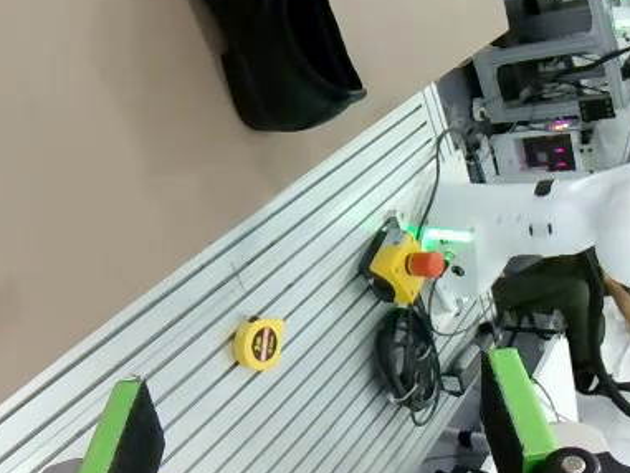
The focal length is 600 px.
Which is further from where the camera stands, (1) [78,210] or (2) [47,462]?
(2) [47,462]

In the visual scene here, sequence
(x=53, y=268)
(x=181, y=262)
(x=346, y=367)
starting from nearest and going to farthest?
(x=53, y=268) → (x=181, y=262) → (x=346, y=367)

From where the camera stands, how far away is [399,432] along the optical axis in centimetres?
93.0

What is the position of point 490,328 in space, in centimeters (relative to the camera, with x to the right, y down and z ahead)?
(34.3, 18.2, 113.7)

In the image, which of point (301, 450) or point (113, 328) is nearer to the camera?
point (113, 328)

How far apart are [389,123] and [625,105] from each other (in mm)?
2023

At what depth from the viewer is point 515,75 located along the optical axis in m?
2.78

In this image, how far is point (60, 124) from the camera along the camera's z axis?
37.0cm

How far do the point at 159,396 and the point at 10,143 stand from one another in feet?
1.12

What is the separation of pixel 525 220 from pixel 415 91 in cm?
28.0

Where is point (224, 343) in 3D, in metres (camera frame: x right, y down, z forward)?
(-0.102, 0.120, 0.663)

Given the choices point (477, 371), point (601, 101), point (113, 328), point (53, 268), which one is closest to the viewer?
point (53, 268)

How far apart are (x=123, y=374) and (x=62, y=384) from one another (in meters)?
0.07

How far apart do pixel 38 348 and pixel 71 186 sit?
0.11 meters

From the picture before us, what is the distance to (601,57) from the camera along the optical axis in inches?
98.02

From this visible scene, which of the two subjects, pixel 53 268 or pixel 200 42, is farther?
pixel 200 42

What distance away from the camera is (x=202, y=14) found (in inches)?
18.05

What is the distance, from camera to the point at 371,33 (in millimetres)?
633

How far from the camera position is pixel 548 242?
83.7 cm

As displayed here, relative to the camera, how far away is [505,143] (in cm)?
291.7

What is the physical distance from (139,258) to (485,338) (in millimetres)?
852

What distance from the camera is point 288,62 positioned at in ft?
1.40

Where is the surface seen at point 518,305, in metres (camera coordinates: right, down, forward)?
(0.925, 0.317, 2.622)
